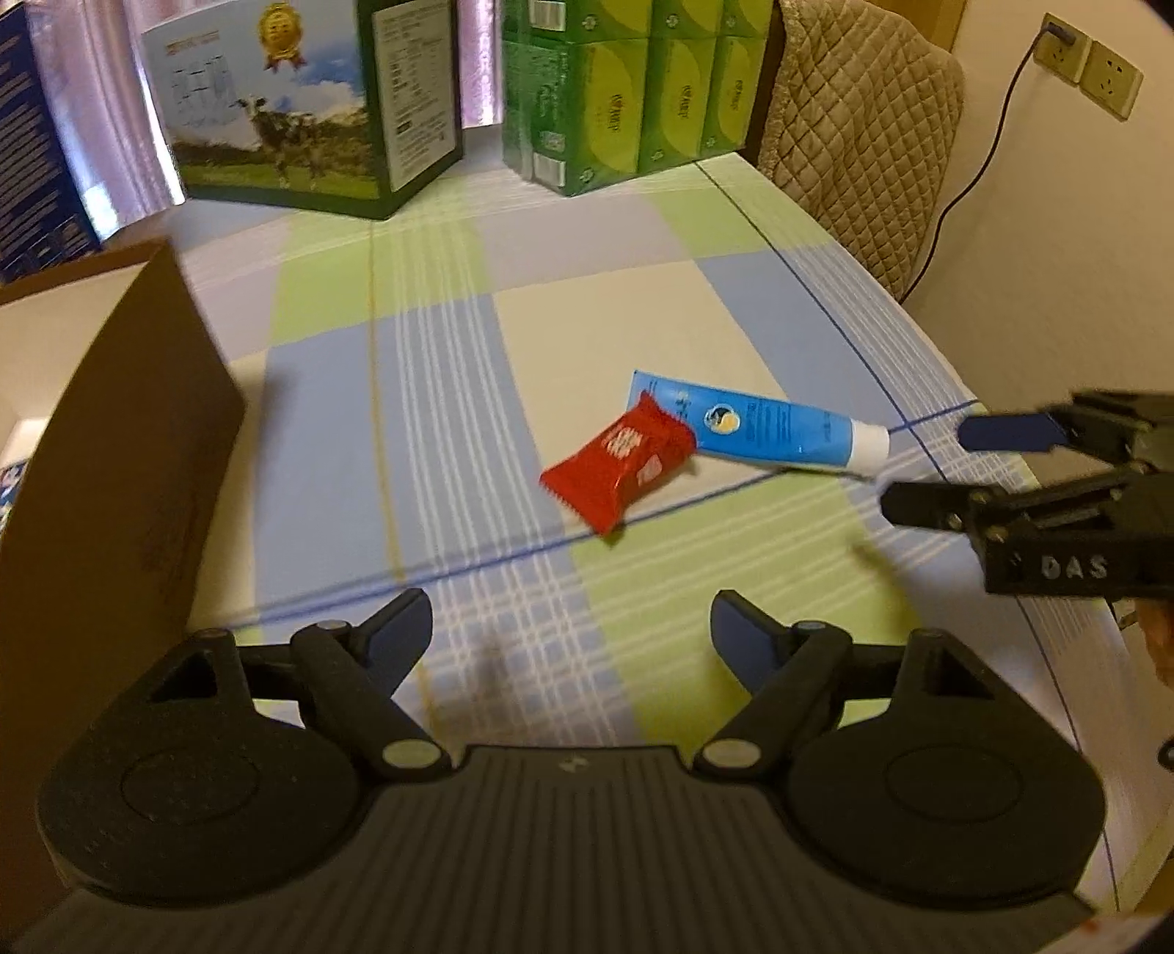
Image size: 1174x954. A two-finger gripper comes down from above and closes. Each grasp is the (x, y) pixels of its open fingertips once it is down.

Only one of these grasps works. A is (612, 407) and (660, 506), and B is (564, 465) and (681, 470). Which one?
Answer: A

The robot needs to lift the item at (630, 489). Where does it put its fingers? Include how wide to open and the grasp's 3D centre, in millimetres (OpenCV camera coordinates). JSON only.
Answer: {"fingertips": [[585, 429], [663, 509]], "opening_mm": 55, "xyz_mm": [23, 2, 255]}

